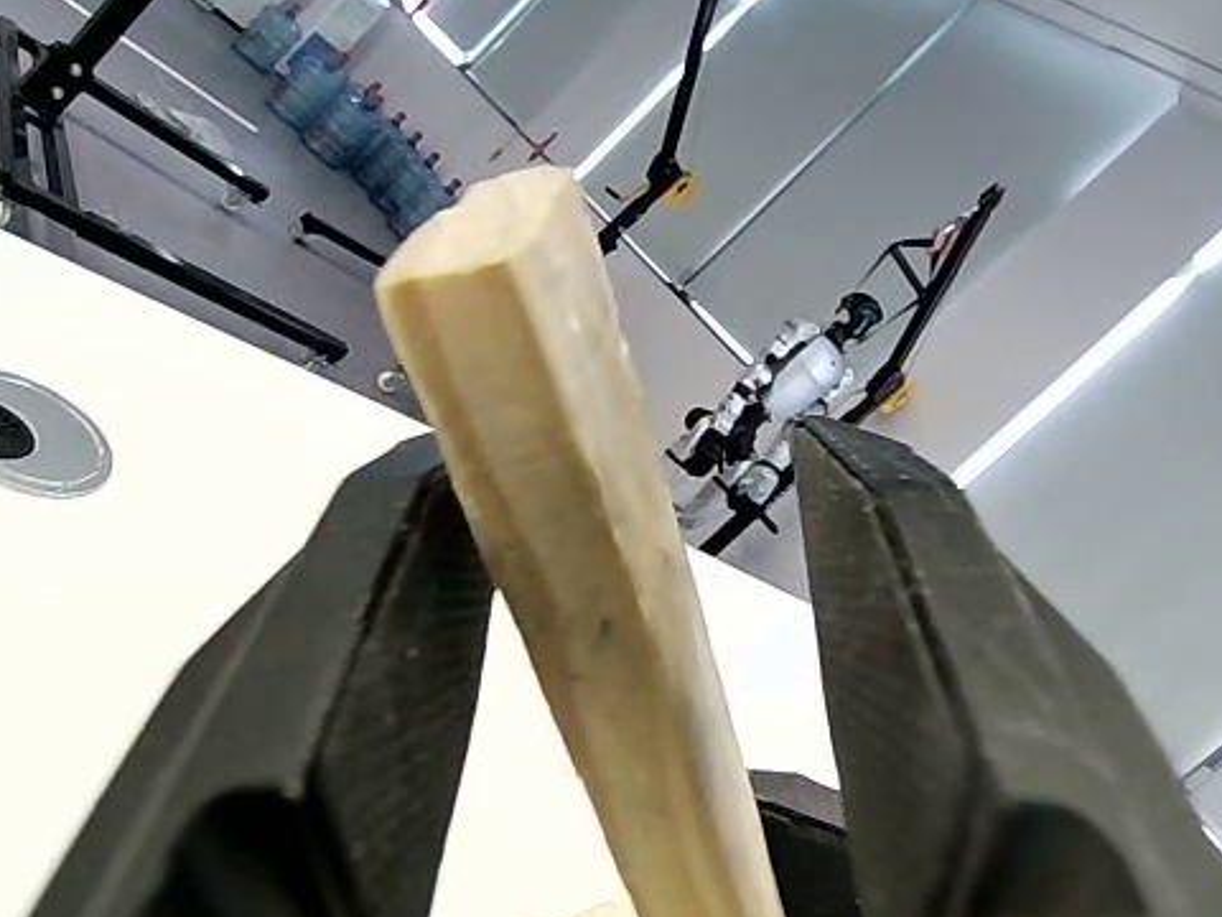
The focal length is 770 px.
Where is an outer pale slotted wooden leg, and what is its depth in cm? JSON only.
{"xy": [495, 294], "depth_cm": 6.3}
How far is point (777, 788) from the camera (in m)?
0.139
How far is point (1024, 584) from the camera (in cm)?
6.2
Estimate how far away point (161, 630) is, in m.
0.256
